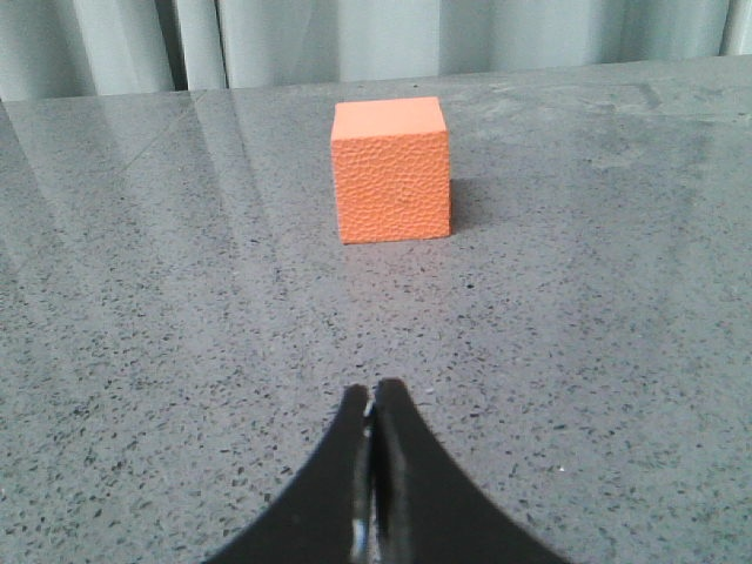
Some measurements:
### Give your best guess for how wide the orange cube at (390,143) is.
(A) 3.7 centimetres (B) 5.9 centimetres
B

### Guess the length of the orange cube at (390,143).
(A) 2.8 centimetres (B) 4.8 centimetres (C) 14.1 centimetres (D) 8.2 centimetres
D

